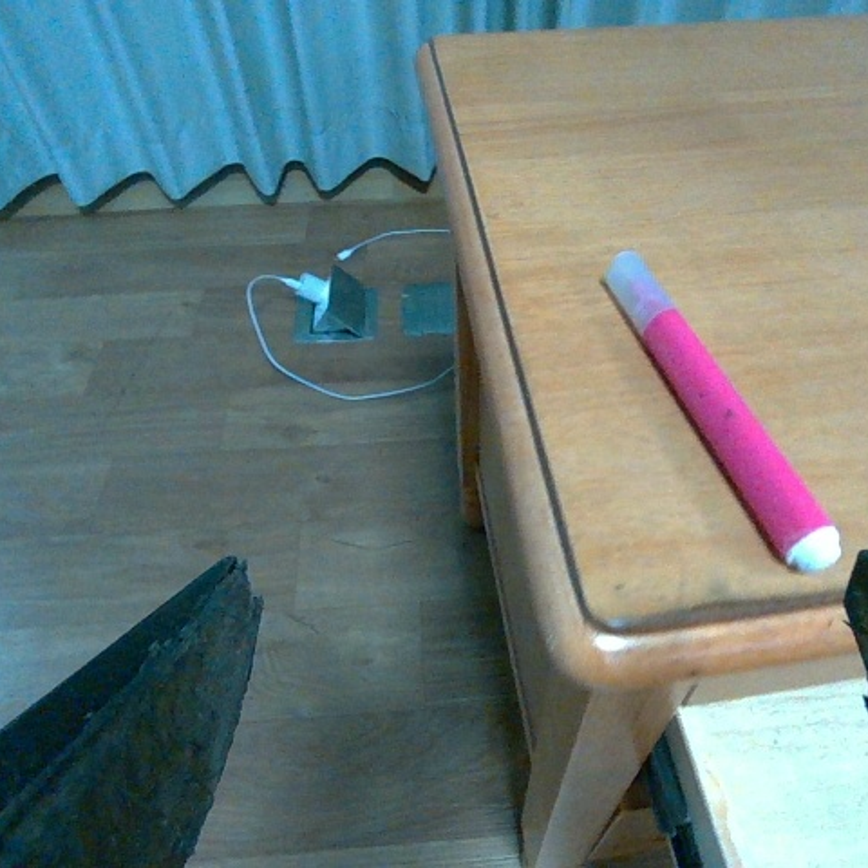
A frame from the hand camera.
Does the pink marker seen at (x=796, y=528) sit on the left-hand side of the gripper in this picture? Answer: no
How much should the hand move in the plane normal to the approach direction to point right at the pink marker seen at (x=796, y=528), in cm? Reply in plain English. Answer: Move the gripper 7.8 cm right and 4.6 cm down.
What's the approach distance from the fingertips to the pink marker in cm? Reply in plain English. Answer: The pink marker: 7.7 cm.
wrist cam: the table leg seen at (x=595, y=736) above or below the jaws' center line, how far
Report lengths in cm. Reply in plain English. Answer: I'd say 16.1 cm down.
